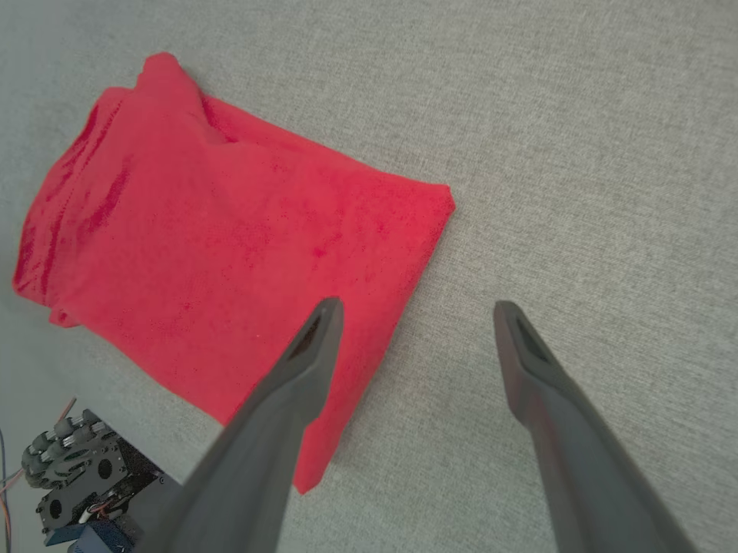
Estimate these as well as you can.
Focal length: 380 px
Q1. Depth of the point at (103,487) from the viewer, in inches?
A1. 18.6 inches

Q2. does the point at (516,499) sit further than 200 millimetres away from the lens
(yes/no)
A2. no

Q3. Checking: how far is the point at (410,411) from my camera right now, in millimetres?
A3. 181 millimetres

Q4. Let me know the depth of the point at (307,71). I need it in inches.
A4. 8.9 inches

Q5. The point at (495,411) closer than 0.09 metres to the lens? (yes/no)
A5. no

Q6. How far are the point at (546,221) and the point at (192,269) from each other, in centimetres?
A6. 17.6 centimetres

